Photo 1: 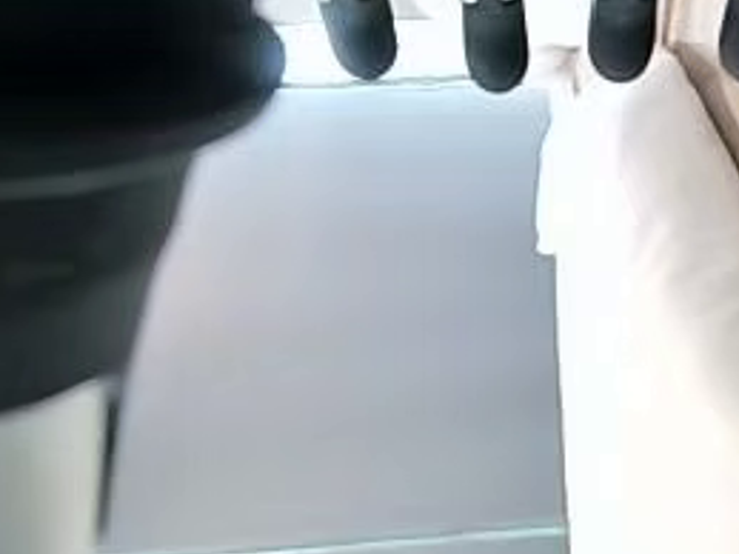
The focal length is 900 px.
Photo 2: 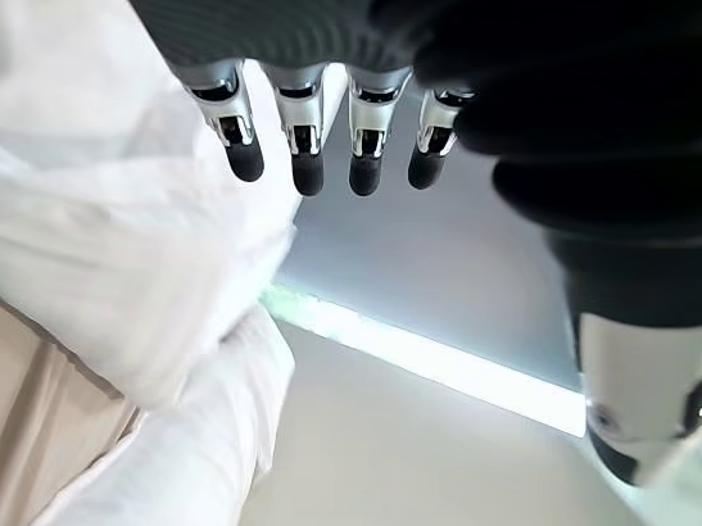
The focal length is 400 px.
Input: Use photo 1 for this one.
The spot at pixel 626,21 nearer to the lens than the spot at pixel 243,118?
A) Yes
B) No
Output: B
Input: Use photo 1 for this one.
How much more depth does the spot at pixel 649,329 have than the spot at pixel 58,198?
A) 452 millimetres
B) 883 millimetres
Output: A
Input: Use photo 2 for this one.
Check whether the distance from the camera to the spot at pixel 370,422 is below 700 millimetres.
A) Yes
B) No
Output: B
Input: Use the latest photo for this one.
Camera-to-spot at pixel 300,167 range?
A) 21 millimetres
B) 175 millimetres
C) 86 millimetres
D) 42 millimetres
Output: B
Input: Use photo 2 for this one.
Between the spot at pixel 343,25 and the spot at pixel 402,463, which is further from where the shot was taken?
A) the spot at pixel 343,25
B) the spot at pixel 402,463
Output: B
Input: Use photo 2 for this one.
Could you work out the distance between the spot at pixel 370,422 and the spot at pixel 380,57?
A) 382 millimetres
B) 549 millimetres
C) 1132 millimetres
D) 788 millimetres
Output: C
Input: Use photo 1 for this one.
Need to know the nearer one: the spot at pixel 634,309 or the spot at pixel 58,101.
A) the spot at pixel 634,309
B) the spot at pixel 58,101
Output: B
